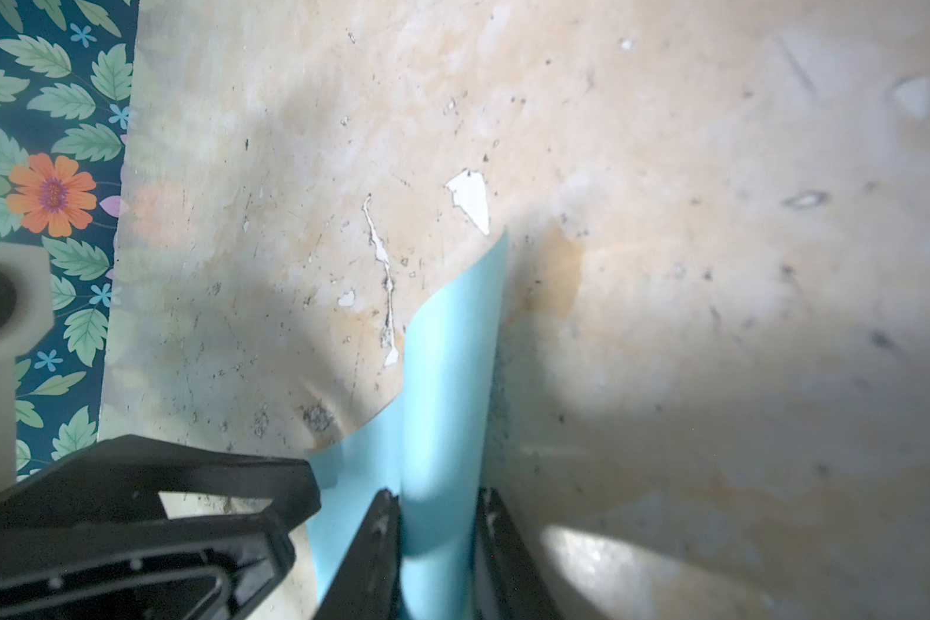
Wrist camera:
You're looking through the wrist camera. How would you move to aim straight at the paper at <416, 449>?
Go 0.2 cm to the left and 2.0 cm up.
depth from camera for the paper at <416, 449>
The camera is 8.5 cm from the paper at <416, 449>.
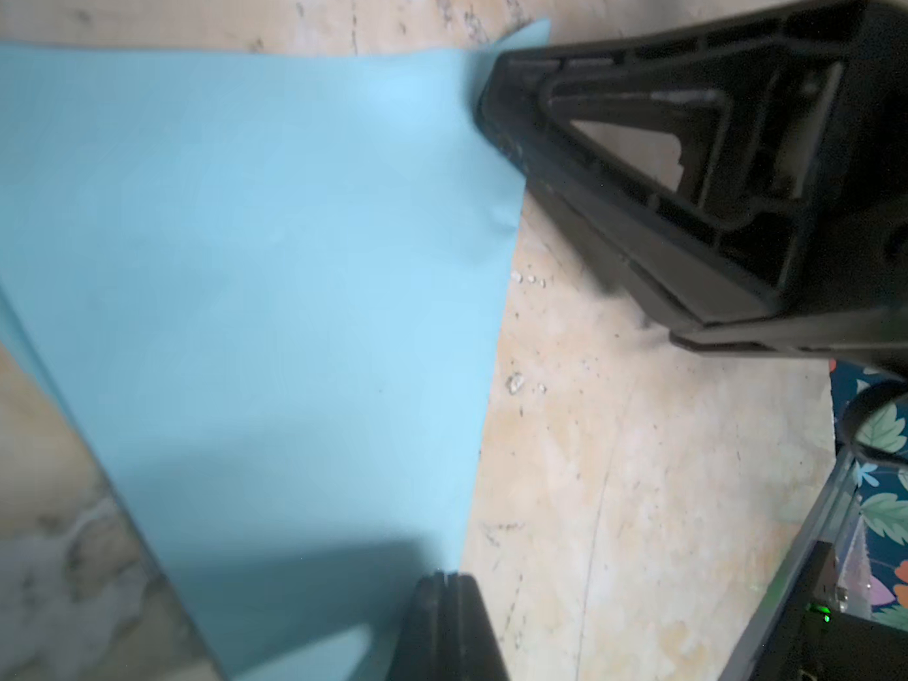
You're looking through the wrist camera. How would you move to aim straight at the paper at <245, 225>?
Go 3.6 cm to the left and 7.2 cm up.
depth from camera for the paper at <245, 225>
The camera is 7.6 cm from the paper at <245, 225>.
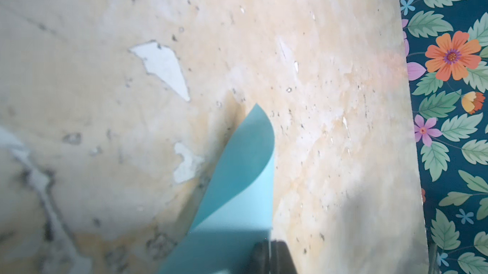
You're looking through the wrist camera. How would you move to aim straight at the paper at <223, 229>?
Go 1.8 cm to the left and 1.7 cm up.
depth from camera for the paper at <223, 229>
The camera is 8.5 cm from the paper at <223, 229>.
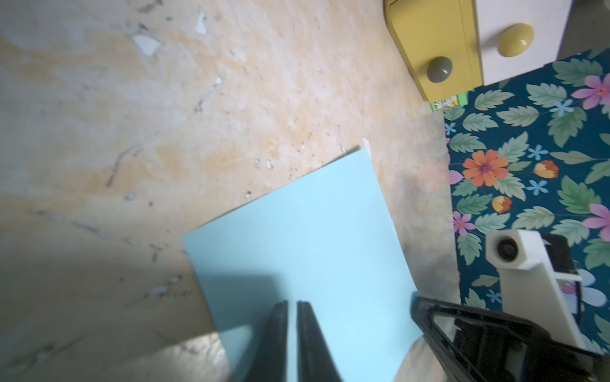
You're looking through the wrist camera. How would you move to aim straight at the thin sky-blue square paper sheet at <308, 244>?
Go 0.7 cm to the right and 1.4 cm up.
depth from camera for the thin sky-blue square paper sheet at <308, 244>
The camera is 11.2 cm from the thin sky-blue square paper sheet at <308, 244>.
